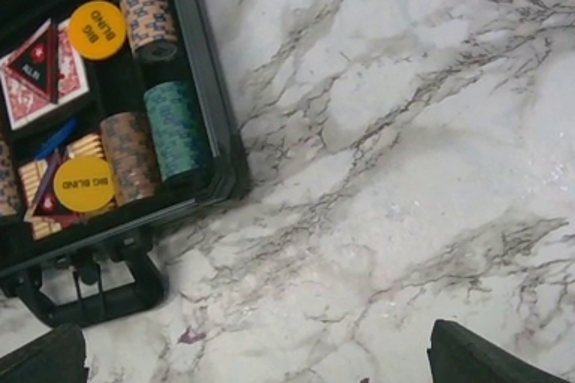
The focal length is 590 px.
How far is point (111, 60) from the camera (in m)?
0.480
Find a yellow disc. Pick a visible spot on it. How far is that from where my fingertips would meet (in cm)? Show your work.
Where the fingertips would meet: pixel (257, 338), depth ~ 14.9 cm
Yellow disc: pixel (98, 24), depth ~ 47.5 cm
Ahead = object depth - fingertip depth = 47.5 - 14.9 = 32.6 cm
Right of the fingertips ~ -14.2 cm
Down from the fingertips ~ -21.2 cm
Straight-line distance = sqrt(ahead**2 + right**2 + down**2) = sqrt(32.6**2 + (-14.2)**2 + (-21.2)**2) = 41.4 cm
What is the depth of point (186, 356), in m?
0.479
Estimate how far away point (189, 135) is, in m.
0.422
